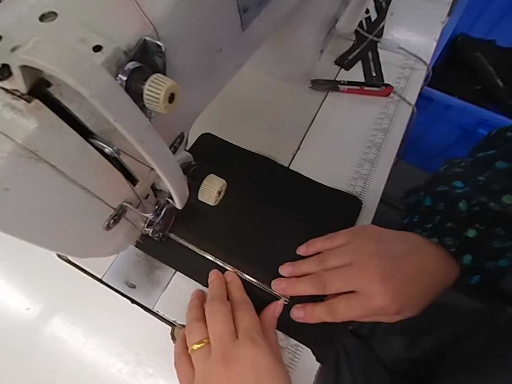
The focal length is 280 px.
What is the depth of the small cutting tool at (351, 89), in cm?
38.5
